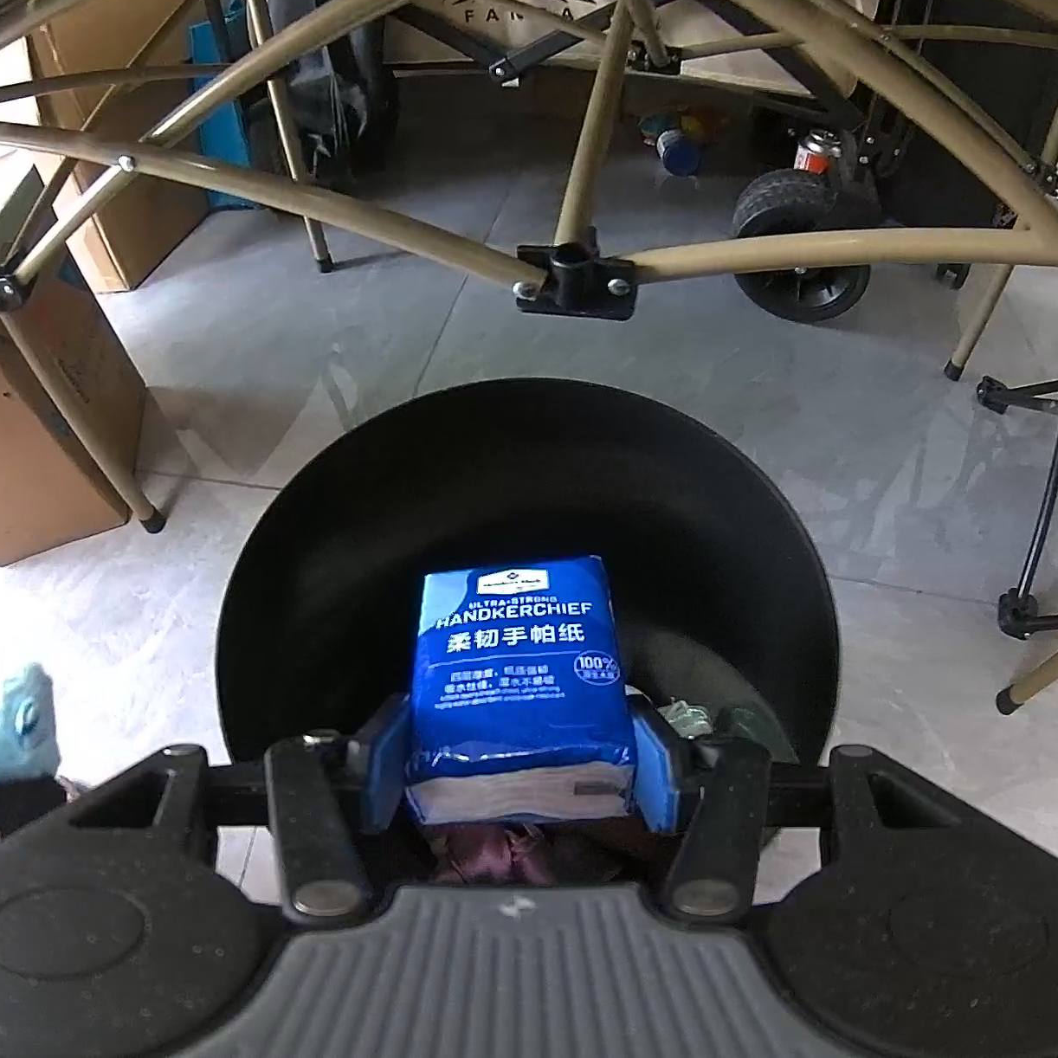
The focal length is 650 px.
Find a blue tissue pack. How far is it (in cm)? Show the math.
Pixel: (519, 708)
Edge pixels: (411, 693), (622, 686)
Apparent size = sqrt((622 - 411)**2 + (693 - 686)**2) = 211 px
Actual size ~ 4.6 cm
Distance = focal length * actual size / apparent size = 650 * 4.6 / 211 = 14.2 cm
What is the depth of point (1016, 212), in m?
0.15
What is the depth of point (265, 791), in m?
0.09
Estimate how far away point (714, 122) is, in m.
0.92
